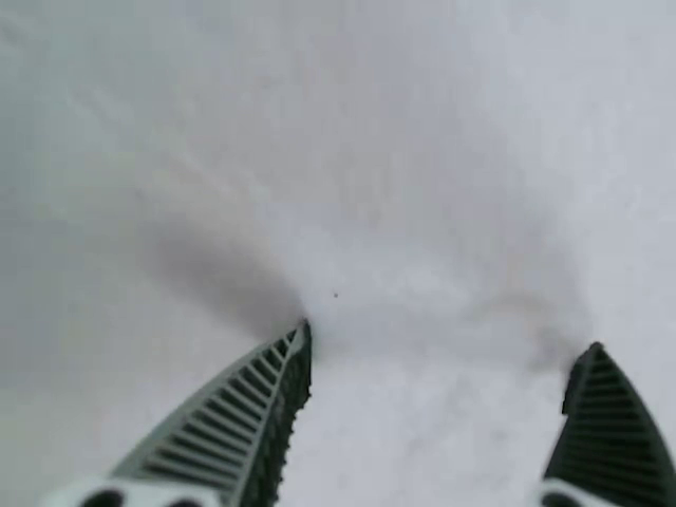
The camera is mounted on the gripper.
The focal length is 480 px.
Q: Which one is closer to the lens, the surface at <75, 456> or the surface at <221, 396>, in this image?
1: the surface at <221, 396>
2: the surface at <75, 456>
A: 1
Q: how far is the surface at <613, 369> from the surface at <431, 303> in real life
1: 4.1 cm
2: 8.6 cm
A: 1
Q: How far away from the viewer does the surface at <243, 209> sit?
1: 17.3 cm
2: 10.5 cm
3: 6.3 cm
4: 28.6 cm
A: 2
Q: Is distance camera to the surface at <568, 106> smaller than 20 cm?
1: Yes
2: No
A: 1
